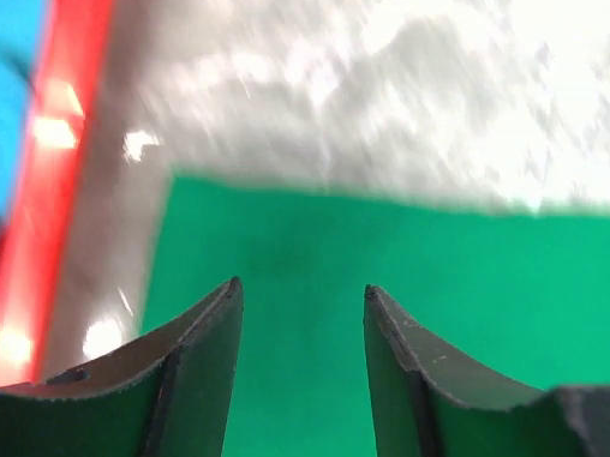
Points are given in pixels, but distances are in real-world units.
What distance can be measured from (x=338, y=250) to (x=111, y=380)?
6.92 inches

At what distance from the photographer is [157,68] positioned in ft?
0.69

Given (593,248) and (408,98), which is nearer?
(408,98)

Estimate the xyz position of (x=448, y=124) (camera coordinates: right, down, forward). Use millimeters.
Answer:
(77, -56, 250)

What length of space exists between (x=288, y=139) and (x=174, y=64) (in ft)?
0.20

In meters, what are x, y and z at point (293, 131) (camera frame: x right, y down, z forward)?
(-0.005, -0.047, 0.229)

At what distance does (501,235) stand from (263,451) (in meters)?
0.18

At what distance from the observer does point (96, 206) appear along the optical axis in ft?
0.69

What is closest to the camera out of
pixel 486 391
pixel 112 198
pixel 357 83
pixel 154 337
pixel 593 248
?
pixel 486 391

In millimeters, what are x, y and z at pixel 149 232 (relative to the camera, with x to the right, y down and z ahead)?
(-71, 2, 218)

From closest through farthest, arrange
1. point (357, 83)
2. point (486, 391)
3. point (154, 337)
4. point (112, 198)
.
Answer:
point (486, 391), point (154, 337), point (112, 198), point (357, 83)

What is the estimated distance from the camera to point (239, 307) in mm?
144

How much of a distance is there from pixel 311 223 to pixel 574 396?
0.21 metres

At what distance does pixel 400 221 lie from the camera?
0.25 meters

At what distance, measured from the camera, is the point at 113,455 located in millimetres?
61

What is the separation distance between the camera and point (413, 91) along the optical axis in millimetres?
242

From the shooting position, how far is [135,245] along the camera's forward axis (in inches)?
8.54

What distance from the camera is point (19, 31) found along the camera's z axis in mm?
180

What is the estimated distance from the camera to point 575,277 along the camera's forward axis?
11.21 inches

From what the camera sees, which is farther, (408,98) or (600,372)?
(600,372)

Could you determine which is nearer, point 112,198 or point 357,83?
point 112,198

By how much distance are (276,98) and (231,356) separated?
0.14 m

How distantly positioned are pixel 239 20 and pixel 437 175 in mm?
126
